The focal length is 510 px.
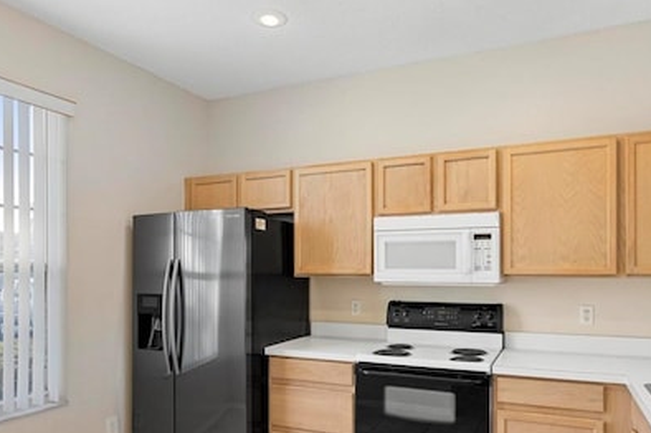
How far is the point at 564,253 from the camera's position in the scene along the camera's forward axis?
2.64 meters

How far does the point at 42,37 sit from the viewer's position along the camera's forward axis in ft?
9.96

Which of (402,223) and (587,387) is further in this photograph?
(402,223)

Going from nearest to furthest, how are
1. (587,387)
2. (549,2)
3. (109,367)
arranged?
(587,387) < (549,2) < (109,367)

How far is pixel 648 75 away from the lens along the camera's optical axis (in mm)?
2832

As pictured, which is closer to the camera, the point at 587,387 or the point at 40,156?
the point at 587,387

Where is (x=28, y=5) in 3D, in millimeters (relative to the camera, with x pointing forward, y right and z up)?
(2878, -1540, 1082)

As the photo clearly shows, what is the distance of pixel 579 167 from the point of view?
264 cm

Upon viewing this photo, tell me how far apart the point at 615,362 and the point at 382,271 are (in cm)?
134

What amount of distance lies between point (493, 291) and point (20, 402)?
2.75 meters

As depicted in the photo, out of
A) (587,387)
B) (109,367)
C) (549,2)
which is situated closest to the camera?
(587,387)

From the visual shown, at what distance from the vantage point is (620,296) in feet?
8.99

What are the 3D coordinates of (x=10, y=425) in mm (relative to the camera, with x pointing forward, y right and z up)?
(2644, -1642, -1101)

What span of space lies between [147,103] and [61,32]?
681 mm

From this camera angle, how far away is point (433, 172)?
3013 mm

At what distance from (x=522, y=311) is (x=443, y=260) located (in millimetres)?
610

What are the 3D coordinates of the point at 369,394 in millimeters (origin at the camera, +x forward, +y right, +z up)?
(2696, 245, -982)

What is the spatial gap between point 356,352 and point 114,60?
95.3 inches

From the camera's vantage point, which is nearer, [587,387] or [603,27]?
[587,387]

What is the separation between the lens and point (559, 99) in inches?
119

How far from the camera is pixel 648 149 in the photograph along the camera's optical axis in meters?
2.51

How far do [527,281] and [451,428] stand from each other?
3.37 ft

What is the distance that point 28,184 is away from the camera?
9.47 feet
